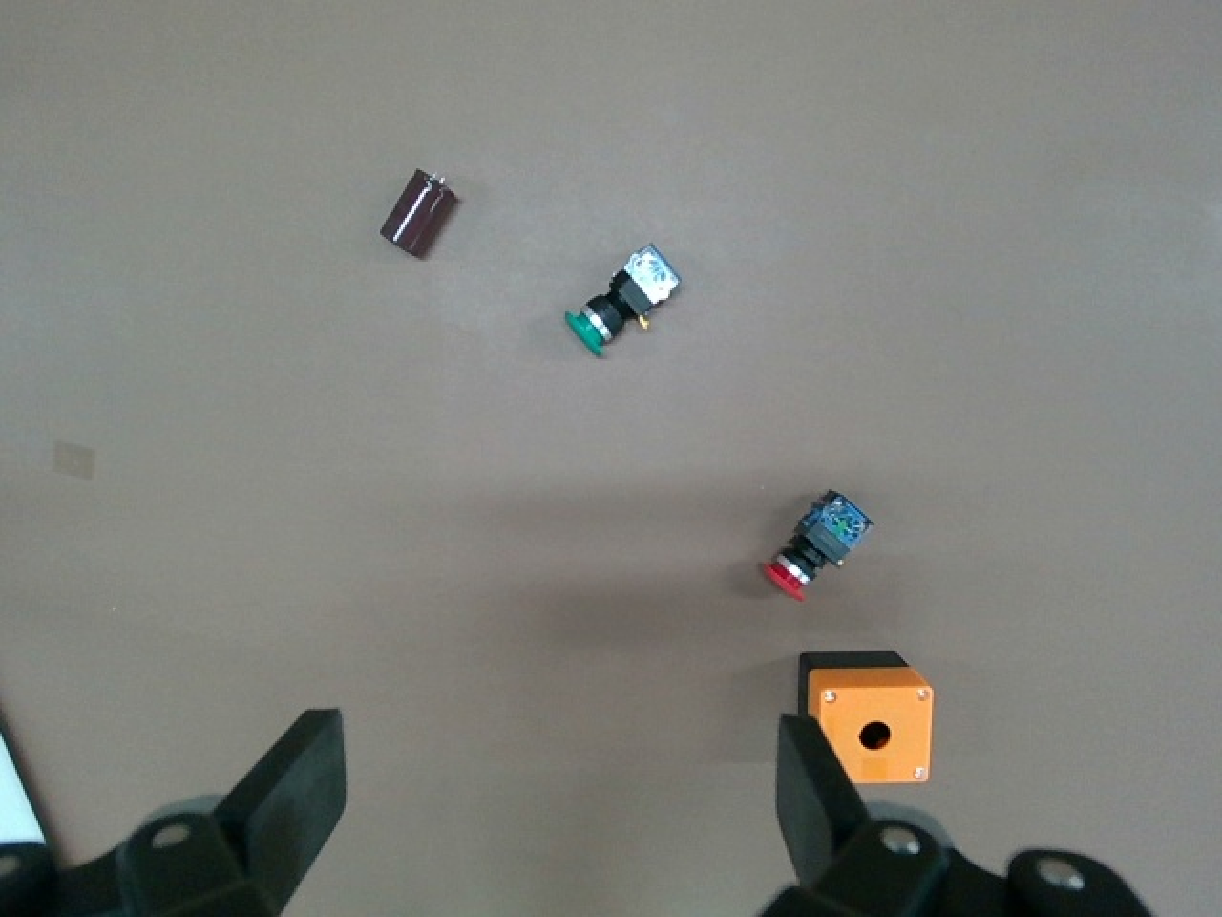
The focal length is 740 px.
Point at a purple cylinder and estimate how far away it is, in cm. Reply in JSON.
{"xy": [426, 201], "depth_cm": 49.4}
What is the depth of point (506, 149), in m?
0.512
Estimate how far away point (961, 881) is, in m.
0.102
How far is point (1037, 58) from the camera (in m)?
0.500
